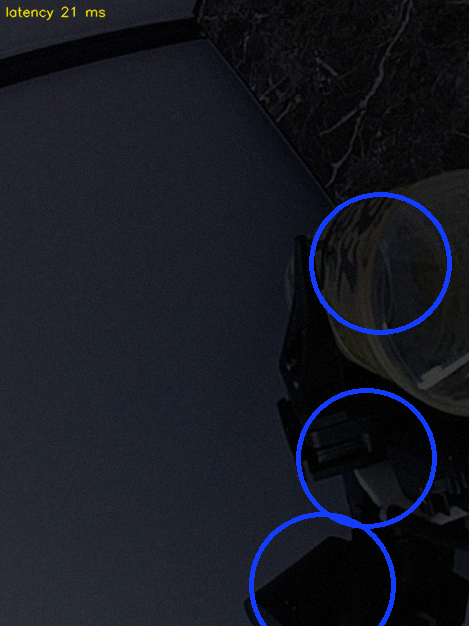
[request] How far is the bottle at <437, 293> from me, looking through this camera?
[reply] 11.5cm
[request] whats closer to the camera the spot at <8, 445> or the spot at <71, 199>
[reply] the spot at <8, 445>
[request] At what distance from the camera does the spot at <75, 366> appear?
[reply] 54.9cm
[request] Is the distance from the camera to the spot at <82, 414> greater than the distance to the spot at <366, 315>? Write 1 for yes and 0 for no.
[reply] 1
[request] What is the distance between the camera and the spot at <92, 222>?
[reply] 61.9cm
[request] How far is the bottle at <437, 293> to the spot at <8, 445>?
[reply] 49.1cm
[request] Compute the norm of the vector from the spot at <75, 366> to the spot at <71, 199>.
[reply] 21.0cm
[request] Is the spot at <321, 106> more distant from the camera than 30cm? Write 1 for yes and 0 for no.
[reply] 1
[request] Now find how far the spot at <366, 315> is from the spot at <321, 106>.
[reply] 56.7cm
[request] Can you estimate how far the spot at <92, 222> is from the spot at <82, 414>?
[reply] 23.0cm
